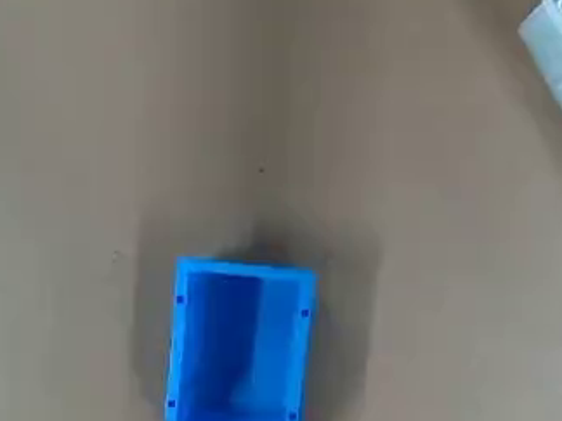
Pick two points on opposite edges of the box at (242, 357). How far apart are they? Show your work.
Actual size: about 11.0 cm
Edge pixels: (171, 350), (304, 364)
Size in the image = sqrt((304 - 171)^2 + (364 - 350)^2) = 134 px
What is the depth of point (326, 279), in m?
0.625
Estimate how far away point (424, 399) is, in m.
0.639
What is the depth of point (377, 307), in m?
0.628
